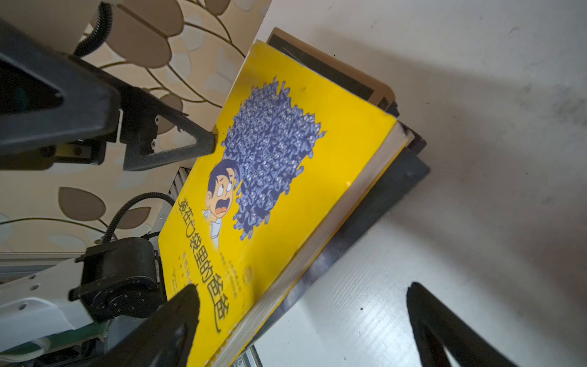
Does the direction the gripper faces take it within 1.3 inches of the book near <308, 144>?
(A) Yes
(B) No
B
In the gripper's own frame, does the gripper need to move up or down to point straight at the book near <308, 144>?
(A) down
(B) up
B
